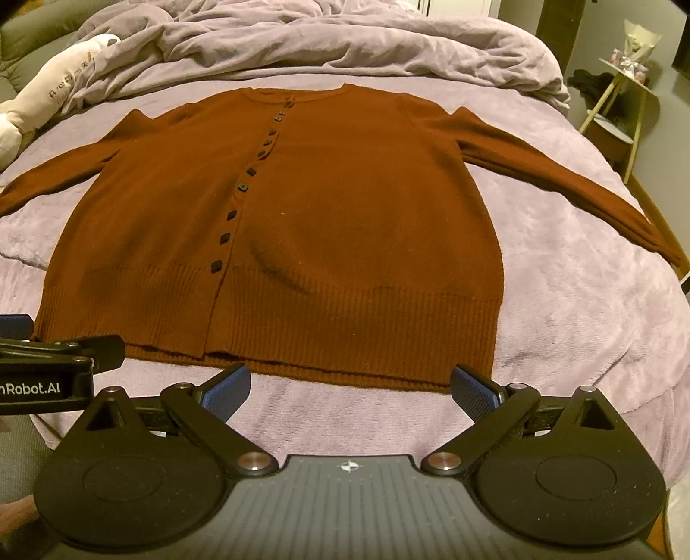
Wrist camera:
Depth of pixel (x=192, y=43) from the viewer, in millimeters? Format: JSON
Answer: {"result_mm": 536}
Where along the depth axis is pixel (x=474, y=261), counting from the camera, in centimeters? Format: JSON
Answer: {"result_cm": 24.6}
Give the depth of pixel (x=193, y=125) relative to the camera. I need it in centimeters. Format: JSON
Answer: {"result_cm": 40.4}
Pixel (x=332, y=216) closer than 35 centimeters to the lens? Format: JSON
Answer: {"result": true}
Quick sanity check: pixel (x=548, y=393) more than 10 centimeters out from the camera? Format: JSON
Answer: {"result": true}
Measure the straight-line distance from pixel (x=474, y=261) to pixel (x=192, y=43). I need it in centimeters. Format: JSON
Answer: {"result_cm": 80.4}
